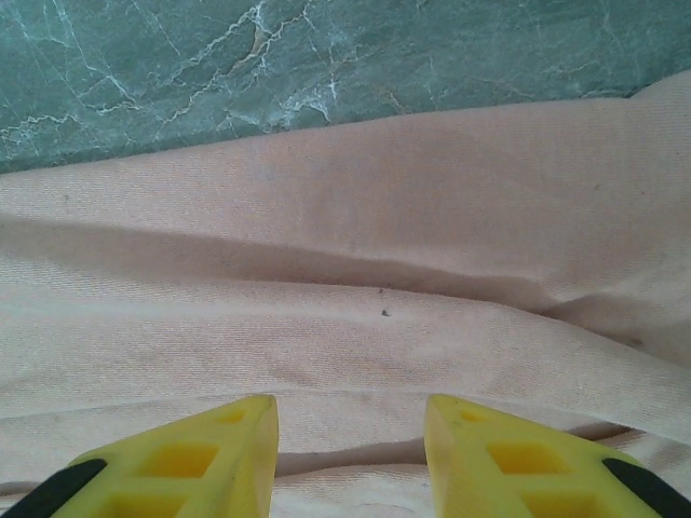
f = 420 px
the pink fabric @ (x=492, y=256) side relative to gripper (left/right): right
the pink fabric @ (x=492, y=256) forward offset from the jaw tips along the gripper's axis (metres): 0.05
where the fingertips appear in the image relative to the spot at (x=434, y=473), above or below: above
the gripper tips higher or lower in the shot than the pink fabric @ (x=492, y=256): lower
